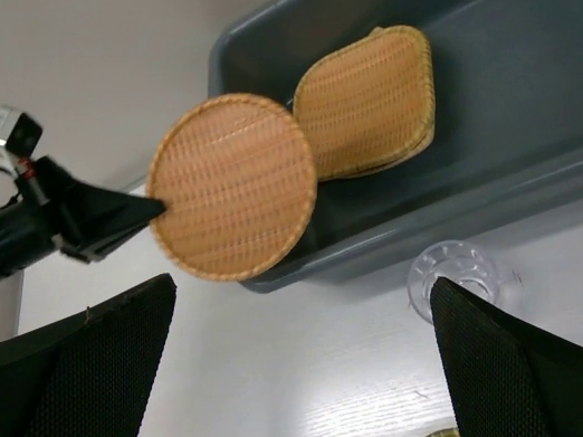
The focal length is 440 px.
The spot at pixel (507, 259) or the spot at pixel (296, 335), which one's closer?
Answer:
The spot at pixel (507, 259) is in front.
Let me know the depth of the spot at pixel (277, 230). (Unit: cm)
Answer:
I'd estimate 38.6 cm.
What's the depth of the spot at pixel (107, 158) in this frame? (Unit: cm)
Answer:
78.3 cm, roughly.
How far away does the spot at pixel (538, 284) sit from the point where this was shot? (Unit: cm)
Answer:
Somewhere near 42.9 cm.
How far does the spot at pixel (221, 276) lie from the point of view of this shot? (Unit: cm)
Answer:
Its depth is about 39.5 cm.
